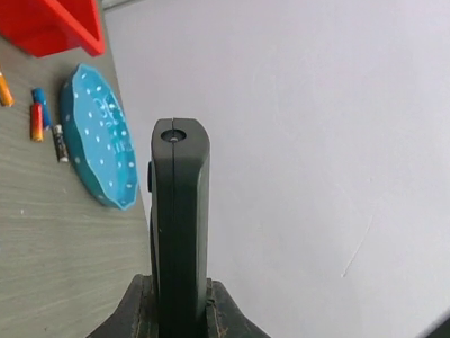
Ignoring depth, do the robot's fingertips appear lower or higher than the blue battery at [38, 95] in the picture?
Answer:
lower
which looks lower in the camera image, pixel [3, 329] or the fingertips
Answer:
pixel [3, 329]
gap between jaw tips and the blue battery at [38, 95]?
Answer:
approx. 0.392 metres
